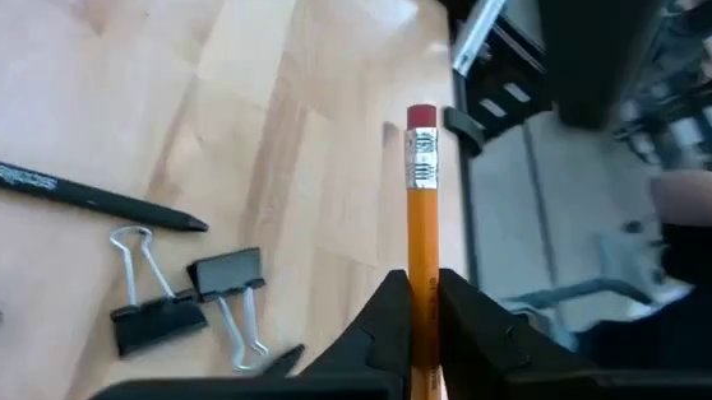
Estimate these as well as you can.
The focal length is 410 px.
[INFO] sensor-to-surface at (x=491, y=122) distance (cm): 65.2
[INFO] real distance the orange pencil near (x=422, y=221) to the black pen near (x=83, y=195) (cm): 15.6
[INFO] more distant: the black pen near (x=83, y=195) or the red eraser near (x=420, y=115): black pen
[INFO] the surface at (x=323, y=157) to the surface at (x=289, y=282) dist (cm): 9.3
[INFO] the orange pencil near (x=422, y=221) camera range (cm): 8.9
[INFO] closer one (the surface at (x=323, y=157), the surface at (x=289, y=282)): surface at (x=289, y=282)
